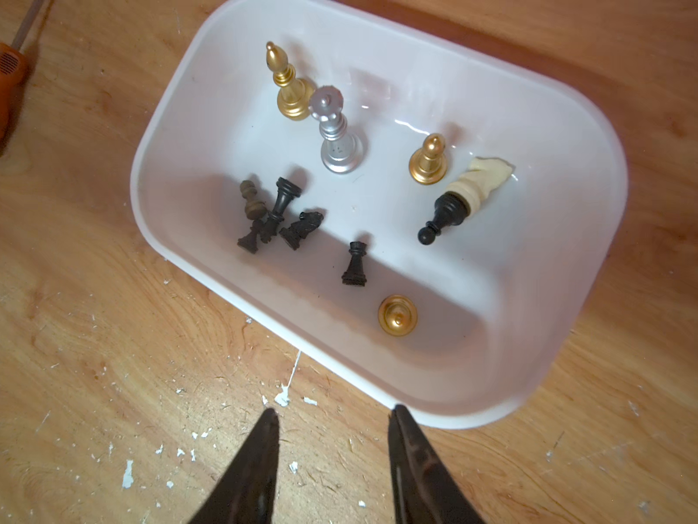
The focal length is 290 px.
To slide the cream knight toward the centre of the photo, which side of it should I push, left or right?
right
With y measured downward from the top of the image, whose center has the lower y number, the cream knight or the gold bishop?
the gold bishop
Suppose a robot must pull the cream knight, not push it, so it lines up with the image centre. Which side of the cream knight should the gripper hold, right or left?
left
